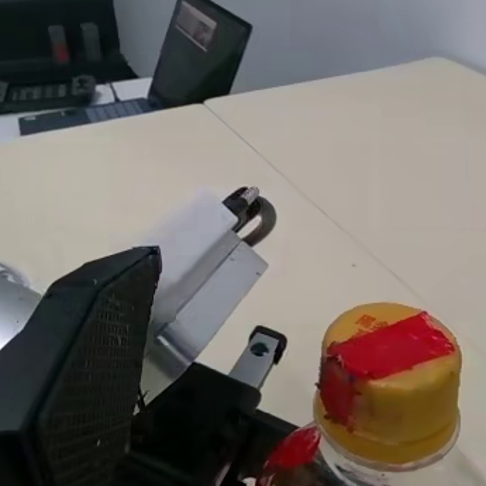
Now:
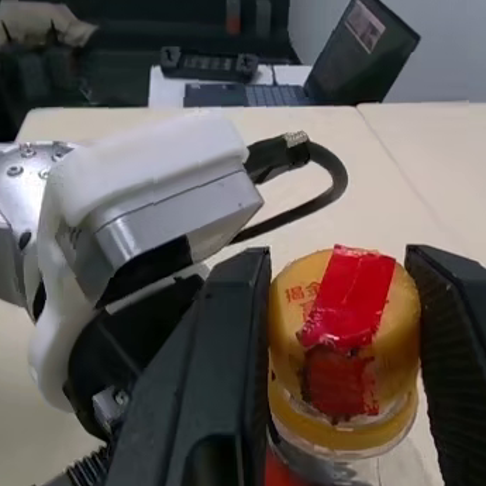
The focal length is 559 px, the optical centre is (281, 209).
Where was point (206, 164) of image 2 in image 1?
moved
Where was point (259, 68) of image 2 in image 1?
[97, 88]
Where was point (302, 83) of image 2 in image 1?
[145, 95]
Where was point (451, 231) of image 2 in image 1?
[324, 202]
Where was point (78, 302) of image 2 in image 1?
moved
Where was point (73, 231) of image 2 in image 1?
moved
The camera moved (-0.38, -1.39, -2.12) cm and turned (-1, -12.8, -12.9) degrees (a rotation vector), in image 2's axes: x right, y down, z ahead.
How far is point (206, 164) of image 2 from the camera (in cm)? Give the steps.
Match in image 1: it moved, so can't triangulate
Depth ≈ 12.8 cm
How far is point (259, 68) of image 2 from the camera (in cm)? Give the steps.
Match in image 1: (97, 88)
Lens distortion: small
Corrected for the turn = (97, 88) rotated by (1, 12.8, 12.9) degrees = (257, 60)
Disparity in y = 60 − 68 = -8 px, too small to triangulate
Depth ≈ 115.5 cm
